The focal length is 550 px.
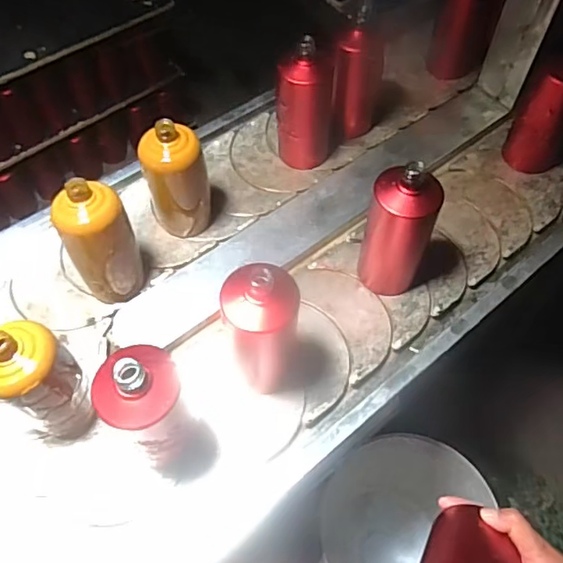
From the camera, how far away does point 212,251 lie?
2.598 ft

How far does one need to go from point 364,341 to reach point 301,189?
26.9 cm

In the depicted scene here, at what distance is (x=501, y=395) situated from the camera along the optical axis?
1.324 m

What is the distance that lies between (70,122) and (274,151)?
0.815 m

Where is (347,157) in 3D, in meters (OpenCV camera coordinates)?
(0.108, -0.204, 0.895)

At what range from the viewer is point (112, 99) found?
4.953 ft

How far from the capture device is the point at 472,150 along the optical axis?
89.8 cm

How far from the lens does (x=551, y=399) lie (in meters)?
1.315

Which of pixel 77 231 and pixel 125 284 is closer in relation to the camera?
pixel 77 231

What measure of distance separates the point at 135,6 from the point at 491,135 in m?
0.975

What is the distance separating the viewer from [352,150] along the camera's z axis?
909 mm

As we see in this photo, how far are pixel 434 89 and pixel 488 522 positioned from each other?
752mm

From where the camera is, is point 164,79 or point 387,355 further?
point 164,79

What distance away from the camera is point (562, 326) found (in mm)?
1348

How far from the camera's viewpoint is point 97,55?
54.80 inches

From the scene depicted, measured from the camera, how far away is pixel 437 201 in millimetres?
646

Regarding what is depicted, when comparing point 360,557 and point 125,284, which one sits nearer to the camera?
point 125,284

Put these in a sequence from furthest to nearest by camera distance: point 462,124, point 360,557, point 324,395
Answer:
point 360,557, point 462,124, point 324,395

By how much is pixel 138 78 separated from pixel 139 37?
118 millimetres

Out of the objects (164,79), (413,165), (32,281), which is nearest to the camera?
(413,165)

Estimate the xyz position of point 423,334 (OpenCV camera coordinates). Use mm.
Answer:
(189, 71, 741)

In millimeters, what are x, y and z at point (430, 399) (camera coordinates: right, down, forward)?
(347, 274, 1297)

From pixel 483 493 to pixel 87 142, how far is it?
4.293 ft
